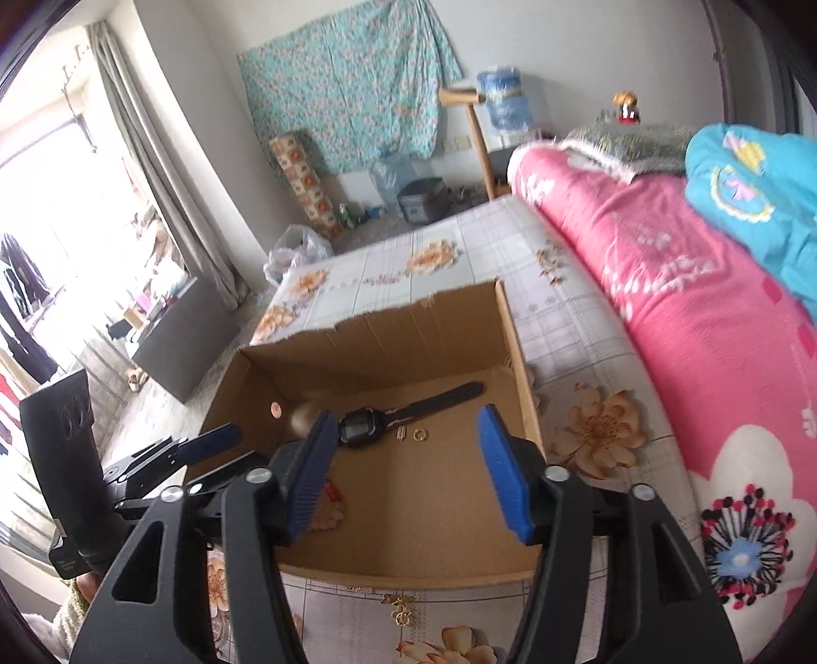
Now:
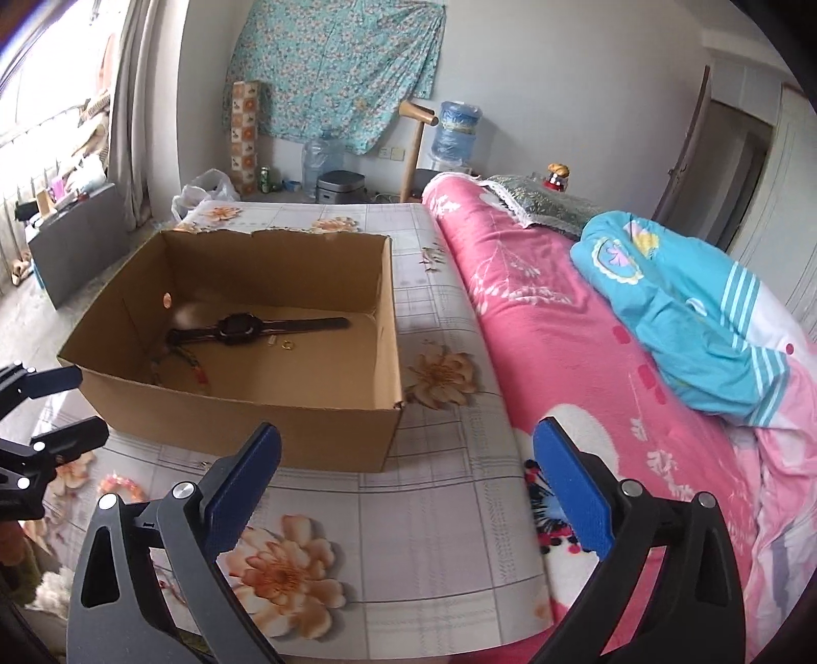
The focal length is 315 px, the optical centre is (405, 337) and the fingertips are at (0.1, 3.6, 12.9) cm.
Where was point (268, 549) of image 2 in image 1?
[429, 659]
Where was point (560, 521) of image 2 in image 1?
[730, 577]
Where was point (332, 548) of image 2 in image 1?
[494, 652]
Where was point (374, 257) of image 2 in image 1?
[487, 306]
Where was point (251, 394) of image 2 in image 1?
[392, 505]
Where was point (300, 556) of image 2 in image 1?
[462, 662]
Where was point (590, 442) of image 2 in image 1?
[768, 470]
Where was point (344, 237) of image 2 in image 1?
[443, 298]
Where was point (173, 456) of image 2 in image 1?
[321, 580]
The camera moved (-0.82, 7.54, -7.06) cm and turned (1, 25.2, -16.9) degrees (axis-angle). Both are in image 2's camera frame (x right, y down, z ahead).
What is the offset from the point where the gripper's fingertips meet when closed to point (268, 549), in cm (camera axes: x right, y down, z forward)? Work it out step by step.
In image 1: (429, 659)
Lens distortion: too large to triangulate
Depth by eye ≈ 19.4 cm
Right of the camera ≈ -11.1 cm
Down from the camera ≈ 17.1 cm
Offset = (right, down, depth) − fingertips = (-11.1, 17.1, 19.4) − (0.1, 3.6, 12.9) = (-11.2, 13.5, 6.5) cm
Would closing now pinch that exact spot? no
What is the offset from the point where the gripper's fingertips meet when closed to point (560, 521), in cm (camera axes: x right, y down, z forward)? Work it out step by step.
In image 1: (730, 577)
Lens distortion: too large to triangulate
Depth by eye ≈ 22.5 cm
Right of the camera ≈ 14.2 cm
Down from the camera ≈ 16.8 cm
Offset = (right, down, depth) − fingertips = (14.2, 16.8, 22.5) − (0.1, 3.6, 12.9) = (14.1, 13.2, 9.6) cm
Would closing now pinch that exact spot? no
